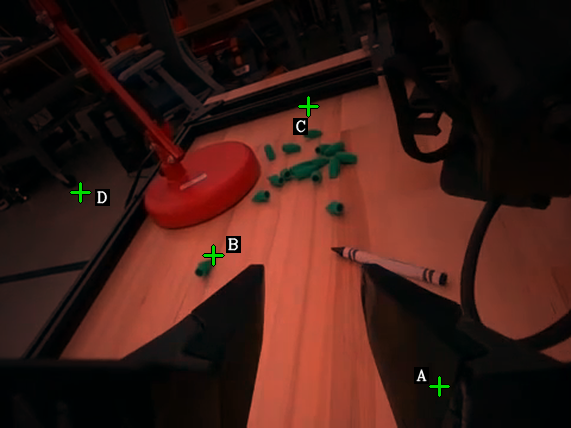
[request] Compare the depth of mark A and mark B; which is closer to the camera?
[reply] mark A
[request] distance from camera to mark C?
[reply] approx. 582 mm
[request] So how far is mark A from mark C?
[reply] approx. 550 mm
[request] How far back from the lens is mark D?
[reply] approx. 3053 mm
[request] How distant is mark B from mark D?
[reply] approx. 3108 mm
